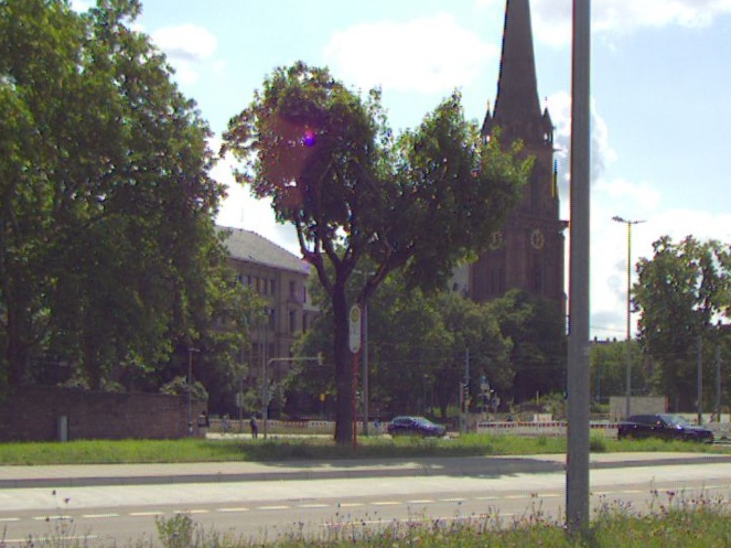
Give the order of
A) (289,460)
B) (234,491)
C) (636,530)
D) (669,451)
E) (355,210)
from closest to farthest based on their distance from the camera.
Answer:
(636,530)
(234,491)
(289,460)
(669,451)
(355,210)

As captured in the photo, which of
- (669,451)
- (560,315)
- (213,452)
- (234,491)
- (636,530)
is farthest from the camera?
(669,451)

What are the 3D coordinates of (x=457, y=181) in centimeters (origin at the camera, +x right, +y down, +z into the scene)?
(255, -249, 3147)

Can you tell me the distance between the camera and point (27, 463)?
20.0 m

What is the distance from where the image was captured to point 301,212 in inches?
1308

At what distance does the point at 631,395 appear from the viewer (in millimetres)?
75783

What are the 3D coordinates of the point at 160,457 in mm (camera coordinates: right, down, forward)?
(-4328, 3689, 22398)

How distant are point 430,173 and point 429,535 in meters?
22.6

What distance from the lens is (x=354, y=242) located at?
31.5 metres

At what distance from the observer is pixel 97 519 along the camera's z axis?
1239cm

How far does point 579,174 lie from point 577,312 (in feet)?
4.04

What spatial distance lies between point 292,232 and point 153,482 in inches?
558

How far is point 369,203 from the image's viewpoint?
101 ft

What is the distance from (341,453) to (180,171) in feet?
70.4

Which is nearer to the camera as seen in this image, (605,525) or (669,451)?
(605,525)

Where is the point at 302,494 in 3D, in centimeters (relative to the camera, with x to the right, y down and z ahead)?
(-98, 329, 1660)

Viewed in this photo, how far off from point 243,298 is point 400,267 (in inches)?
1820

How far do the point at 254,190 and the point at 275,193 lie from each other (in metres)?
1.65

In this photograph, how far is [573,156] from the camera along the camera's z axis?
995cm

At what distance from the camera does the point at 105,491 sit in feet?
56.8

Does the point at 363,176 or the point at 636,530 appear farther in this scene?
the point at 363,176

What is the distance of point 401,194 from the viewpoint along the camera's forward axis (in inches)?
1227
